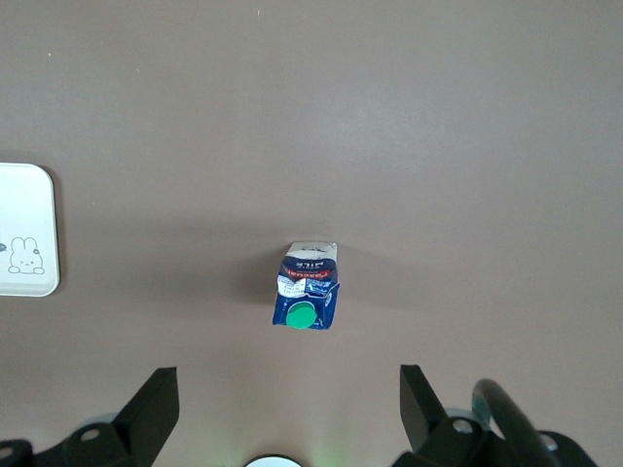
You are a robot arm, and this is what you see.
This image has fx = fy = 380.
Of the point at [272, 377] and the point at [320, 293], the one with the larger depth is the point at [272, 377].
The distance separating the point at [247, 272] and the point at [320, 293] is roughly 0.261 metres.
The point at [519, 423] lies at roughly 0.175 metres from the camera.
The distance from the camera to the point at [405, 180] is 0.600 metres.
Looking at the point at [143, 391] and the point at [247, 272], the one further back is the point at [247, 272].
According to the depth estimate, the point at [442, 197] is 0.605 metres from the camera.
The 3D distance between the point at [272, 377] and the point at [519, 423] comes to 0.540 metres.
